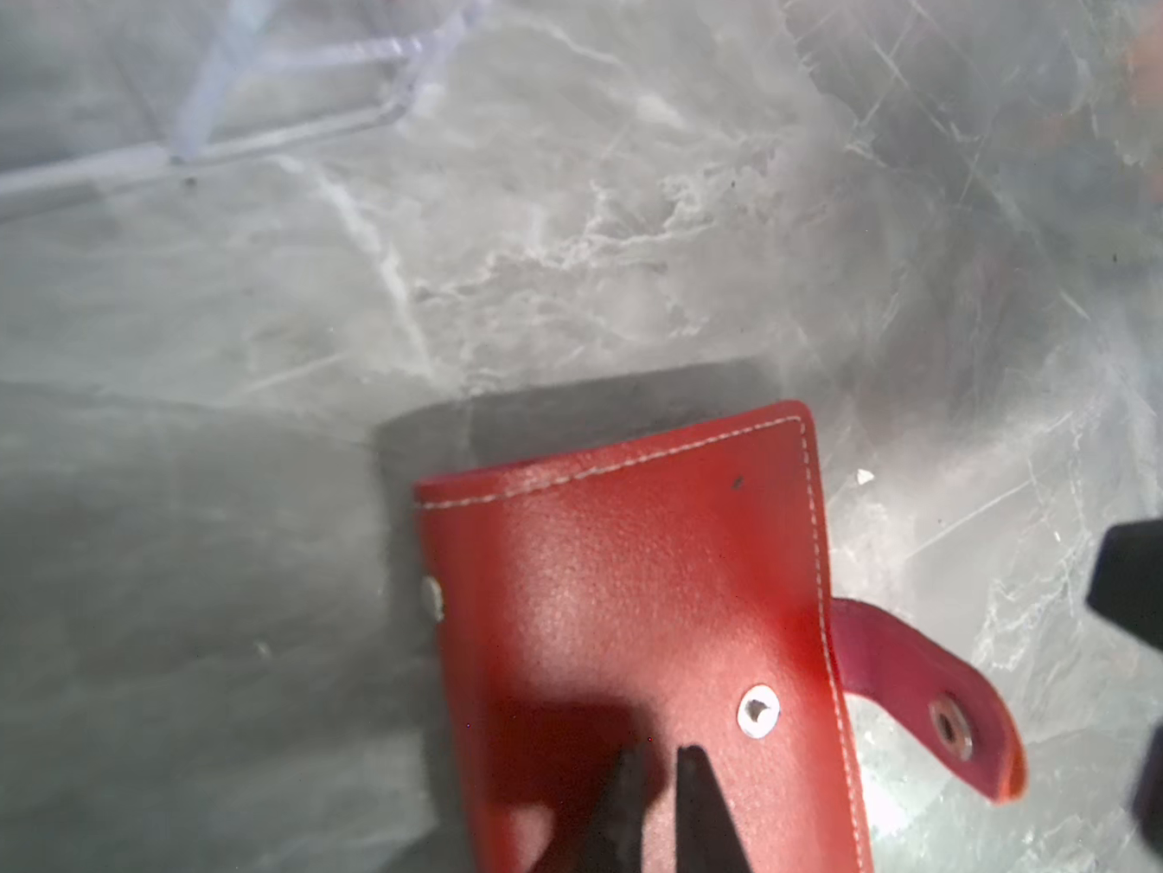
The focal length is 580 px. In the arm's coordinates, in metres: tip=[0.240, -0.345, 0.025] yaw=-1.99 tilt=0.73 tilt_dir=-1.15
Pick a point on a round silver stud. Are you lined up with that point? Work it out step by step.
Round silver stud: pixel (757, 711)
Where the gripper would land if lowered straight down: (610, 736)
Offset right in the picture ≈ 0.022 m
Offset up in the picture ≈ 0.005 m
Picture right, in the arm's axes = (cos(yaw), sin(yaw)) = (cos(-1.99), sin(-1.99)) = (-0.407, -0.913)
Picture up, in the arm's axes = (-sin(yaw), cos(yaw)) = (0.913, -0.407)
Move = offset right · picture right + offset up · picture up = 0.022 · (-0.407, -0.913) + 0.005 · (0.913, -0.407) = (-0.004, -0.022) m
Goal = tip + move = (0.240, -0.345) + (-0.004, -0.022) = (0.236, -0.367) m
Distance to move = √((-0.004)² + (-0.022)²) = 0.022 m
Lined up (within 0.02 m)? 0.022 ≥ 0.02, so no
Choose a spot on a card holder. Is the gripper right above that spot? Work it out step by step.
Card holder: pixel (629, 610)
Where the gripper would land if lowered straight down: (610, 736)
Offset right in the picture ≈ -0.005 m (as if seen from straight overhead; perspective puts the point's pixel right of the landing spot)
Offset up in the picture ≈ 0.025 m
Picture right, in the arm's axes = (cos(yaw), sin(yaw)) = (cos(-1.99), sin(-1.99)) = (-0.407, -0.913)
Picture up, in the arm's axes = (-sin(yaw), cos(yaw)) = (0.913, -0.407)
Move = offset right · picture right + offset up · picture up = -0.005 · (-0.407, -0.913) + 0.025 · (0.913, -0.407) = (0.025, -0.006) m
Goal = tip + move = (0.240, -0.345) + (0.025, -0.006) = (0.265, -0.351) m
Distance to move = √(0.025² + (-0.006)²) = 0.026 m
Lined up (within 0.02 m)? 0.026 ≥ 0.02, so no
